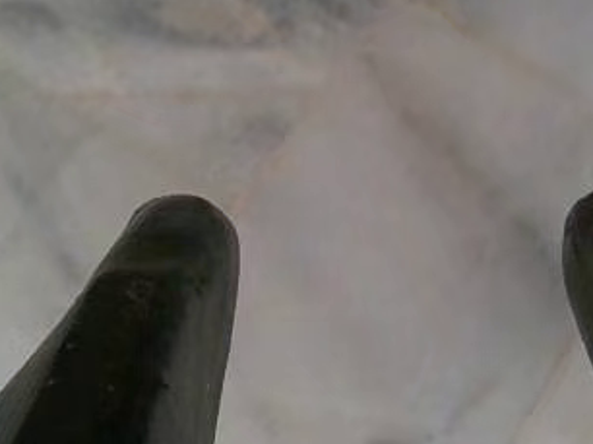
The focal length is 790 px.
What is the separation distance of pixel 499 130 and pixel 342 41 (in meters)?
0.164

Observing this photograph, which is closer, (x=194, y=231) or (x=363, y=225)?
(x=194, y=231)

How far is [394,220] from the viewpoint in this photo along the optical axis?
68.3cm

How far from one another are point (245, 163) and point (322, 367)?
19.0 cm

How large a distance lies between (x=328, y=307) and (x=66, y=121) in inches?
11.55

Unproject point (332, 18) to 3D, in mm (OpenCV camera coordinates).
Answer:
(33, -187, 718)

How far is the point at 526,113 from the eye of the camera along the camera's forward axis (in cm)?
68.6

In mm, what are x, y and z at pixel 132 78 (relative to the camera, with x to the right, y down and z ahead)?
(-149, -132, 731)

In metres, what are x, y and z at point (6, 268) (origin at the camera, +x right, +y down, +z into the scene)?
(-0.254, 0.041, 0.714)

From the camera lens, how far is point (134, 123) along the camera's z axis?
2.371 ft

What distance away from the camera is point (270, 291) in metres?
0.684

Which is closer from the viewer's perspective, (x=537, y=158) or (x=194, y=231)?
(x=194, y=231)

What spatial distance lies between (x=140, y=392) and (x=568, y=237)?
0.208ft

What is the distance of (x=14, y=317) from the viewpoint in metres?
0.706

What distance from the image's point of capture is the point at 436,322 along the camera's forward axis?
26.19 inches

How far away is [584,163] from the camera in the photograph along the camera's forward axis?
67.5cm

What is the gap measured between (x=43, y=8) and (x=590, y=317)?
753 millimetres

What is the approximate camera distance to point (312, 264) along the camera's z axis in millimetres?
684

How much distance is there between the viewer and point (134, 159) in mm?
717

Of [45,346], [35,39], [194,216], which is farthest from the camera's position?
[35,39]

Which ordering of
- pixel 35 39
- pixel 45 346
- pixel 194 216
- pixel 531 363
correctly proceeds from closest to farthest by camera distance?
pixel 45 346 → pixel 194 216 → pixel 531 363 → pixel 35 39

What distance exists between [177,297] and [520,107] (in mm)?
658
